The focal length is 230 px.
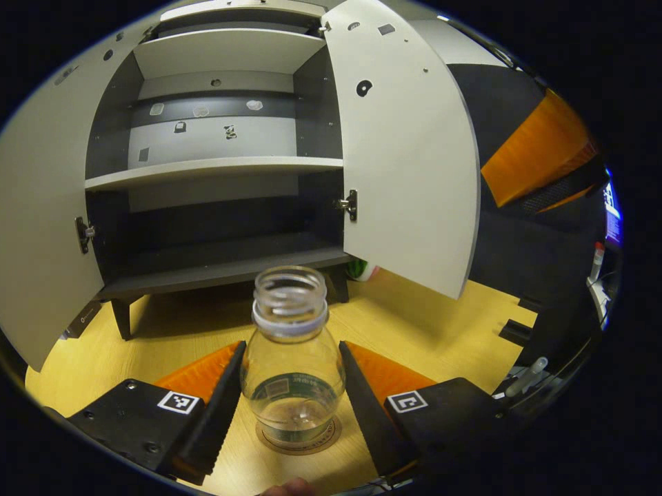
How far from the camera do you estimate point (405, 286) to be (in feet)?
1.758

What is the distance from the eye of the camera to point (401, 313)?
42.0 cm

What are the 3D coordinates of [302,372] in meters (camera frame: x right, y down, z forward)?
(-0.012, 0.075, 0.099)

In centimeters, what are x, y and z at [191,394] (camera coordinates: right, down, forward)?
(-6.0, 7.8, 6.4)

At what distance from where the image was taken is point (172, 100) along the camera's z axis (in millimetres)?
354

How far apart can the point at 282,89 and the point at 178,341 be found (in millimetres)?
807

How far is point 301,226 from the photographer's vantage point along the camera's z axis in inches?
24.40

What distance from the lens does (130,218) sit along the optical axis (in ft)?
1.247

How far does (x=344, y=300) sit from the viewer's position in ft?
1.515

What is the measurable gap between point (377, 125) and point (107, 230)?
50.3 cm

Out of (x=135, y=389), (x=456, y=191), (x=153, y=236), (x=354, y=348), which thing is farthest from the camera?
(x=153, y=236)

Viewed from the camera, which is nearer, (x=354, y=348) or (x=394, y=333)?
(x=354, y=348)

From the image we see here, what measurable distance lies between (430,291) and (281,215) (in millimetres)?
462

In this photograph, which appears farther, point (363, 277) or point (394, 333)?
point (363, 277)

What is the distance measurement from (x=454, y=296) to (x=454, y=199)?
0.124 m

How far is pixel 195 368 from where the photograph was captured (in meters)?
0.089

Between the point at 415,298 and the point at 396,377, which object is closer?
the point at 396,377

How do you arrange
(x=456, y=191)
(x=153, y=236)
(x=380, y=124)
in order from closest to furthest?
(x=456, y=191) < (x=380, y=124) < (x=153, y=236)

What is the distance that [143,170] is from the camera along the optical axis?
0.211m

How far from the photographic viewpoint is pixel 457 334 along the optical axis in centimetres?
33.6

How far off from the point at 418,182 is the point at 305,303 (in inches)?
8.92

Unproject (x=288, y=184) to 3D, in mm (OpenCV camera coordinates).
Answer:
(-114, -202, 587)

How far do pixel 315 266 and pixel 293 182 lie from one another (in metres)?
0.335
